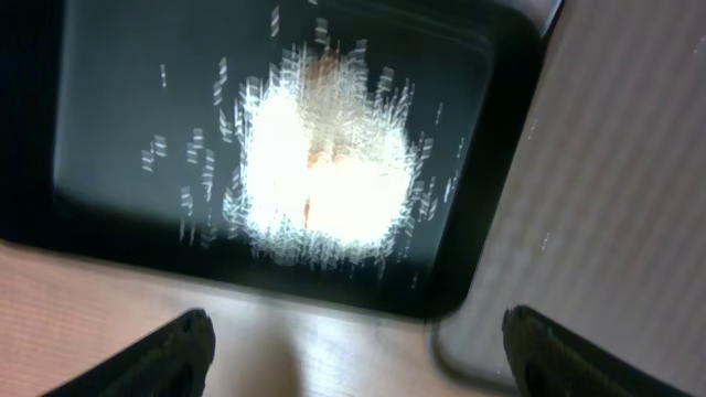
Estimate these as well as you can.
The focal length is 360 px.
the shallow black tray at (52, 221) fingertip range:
21.6 centimeters.
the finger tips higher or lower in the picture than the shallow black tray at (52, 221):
Lower.
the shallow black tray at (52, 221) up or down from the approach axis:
Down.
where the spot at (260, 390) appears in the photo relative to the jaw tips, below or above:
Below.
